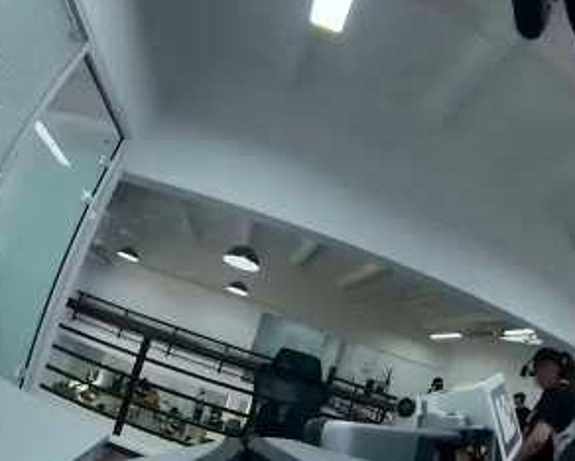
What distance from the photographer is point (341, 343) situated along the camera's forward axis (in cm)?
453.2

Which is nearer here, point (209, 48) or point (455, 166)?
point (209, 48)

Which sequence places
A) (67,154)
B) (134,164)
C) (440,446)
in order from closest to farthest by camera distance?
1. (440,446)
2. (67,154)
3. (134,164)

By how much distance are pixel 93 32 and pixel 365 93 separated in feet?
7.796

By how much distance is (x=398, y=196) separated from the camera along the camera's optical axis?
115.34 inches

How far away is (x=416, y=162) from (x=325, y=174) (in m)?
1.063

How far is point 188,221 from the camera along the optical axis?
15.874 feet

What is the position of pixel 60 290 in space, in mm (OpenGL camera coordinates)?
(-1682, -385, -1805)

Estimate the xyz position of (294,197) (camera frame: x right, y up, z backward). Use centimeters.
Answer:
(6.2, 28.7, -265.0)

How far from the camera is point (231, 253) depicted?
3.938m

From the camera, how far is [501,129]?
2755 mm

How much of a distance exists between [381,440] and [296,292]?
182.35 inches

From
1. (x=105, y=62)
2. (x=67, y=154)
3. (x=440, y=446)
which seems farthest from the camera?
(x=67, y=154)

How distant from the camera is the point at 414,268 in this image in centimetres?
270.0

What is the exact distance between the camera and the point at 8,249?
1609 millimetres

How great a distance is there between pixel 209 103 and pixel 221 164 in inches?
27.74

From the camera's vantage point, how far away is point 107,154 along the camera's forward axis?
86.55 inches

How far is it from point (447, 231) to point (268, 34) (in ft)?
8.178

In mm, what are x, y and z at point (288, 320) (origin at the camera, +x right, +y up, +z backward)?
(32, -1409, -4557)

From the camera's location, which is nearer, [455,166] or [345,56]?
[345,56]

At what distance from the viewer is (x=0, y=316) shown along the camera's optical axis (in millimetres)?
1503

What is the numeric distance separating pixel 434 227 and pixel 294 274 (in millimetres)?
2433

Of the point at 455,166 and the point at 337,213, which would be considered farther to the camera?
the point at 455,166
